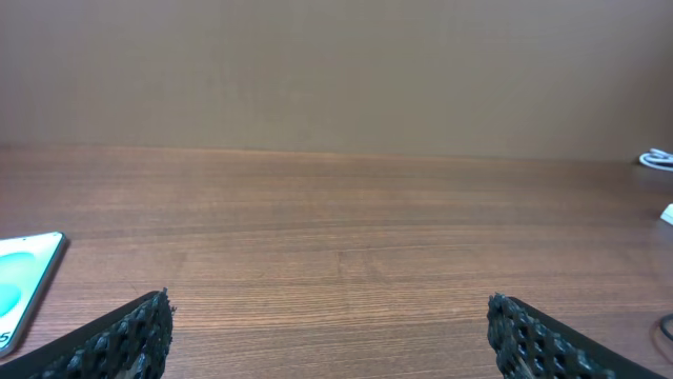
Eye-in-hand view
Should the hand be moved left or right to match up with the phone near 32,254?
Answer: left
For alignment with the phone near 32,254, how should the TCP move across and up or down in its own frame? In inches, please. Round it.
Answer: 12 left, then 5 down
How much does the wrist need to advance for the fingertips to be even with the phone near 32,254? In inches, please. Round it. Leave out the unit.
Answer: 8
